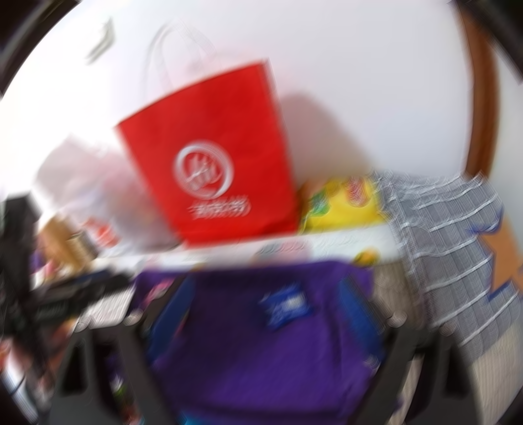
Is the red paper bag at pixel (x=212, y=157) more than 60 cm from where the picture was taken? no
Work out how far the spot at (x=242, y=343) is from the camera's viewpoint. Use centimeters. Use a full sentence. The distance from the camera to the spot at (x=242, y=343) is 22.0 cm.
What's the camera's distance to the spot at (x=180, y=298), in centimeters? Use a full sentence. The spot at (x=180, y=298) lies at roughly 9.2 cm from the camera.
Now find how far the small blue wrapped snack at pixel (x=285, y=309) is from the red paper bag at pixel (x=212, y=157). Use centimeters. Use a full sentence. The direct distance between the red paper bag at pixel (x=212, y=157) and the small blue wrapped snack at pixel (x=285, y=309) works out to 21.1 cm.
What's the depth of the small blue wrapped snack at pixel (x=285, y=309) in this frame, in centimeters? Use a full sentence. The depth of the small blue wrapped snack at pixel (x=285, y=309) is 23.1 cm.
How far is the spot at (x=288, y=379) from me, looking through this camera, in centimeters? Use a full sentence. The depth of the spot at (x=288, y=379) is 17.4 cm.
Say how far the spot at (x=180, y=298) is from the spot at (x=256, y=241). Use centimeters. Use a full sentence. The segment joining the spot at (x=180, y=298) and the spot at (x=256, y=241) has a length of 20.5 cm.
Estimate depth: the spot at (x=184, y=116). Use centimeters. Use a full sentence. Looking through the camera, the spot at (x=184, y=116) is about 20.3 cm away.
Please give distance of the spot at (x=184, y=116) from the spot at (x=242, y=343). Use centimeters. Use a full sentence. distance from the spot at (x=184, y=116) to the spot at (x=242, y=343) is roughly 28.8 cm
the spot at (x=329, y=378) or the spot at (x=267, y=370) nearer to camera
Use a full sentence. Between the spot at (x=329, y=378) and the spot at (x=267, y=370), the one closer to the camera is the spot at (x=329, y=378).
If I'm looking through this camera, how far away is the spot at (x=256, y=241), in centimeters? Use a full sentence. From where the picture was taken, the spot at (x=256, y=241) is about 29.4 cm away.
